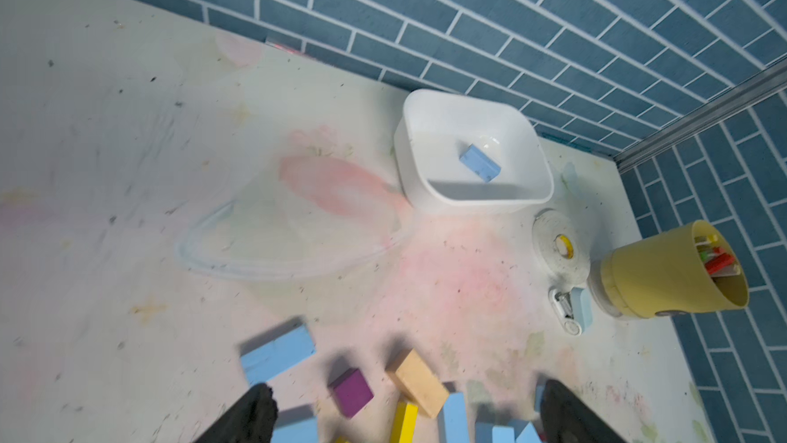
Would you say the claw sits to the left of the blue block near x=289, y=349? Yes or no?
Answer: no
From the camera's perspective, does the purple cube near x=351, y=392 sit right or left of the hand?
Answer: left
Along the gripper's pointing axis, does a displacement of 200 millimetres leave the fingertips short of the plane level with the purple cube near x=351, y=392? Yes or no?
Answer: no
